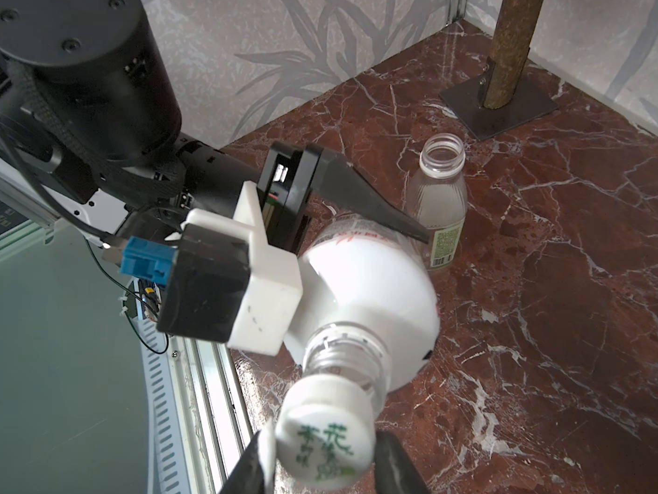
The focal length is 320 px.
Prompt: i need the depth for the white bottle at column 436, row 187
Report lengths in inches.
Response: 12in

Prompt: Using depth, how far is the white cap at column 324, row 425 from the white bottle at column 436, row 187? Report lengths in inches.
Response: 11in

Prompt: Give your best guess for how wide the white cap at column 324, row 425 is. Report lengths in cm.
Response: 3cm

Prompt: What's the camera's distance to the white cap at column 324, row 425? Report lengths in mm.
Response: 82mm

